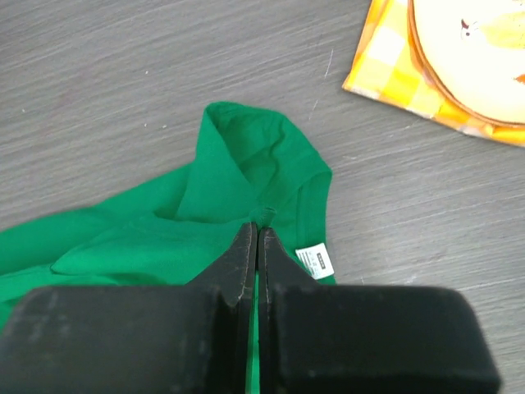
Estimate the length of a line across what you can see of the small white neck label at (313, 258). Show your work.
True span ≈ 3.0 cm
Opposite edges: (309, 247), (320, 278)
Span in pixels = √((320 - 309)² + (278 - 247)²) = 33 px
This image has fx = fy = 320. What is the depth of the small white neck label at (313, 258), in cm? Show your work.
Distance = focal length × true span / span in pixels = 320 × 3.0 / 33 = 29.1 cm
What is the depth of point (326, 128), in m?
0.31
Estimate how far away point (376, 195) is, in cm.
29.5
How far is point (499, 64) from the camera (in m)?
0.27
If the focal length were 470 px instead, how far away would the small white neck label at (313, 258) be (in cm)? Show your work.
Distance = focal length × true span / span in pixels = 470 × 3.0 / 33 = 42.7 cm
